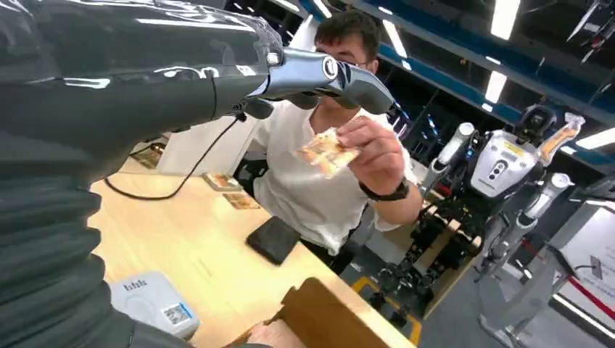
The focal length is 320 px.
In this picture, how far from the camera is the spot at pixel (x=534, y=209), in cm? Seen from the camera, the spot at pixel (x=534, y=209) lies at a depth of 170.8 centimeters.
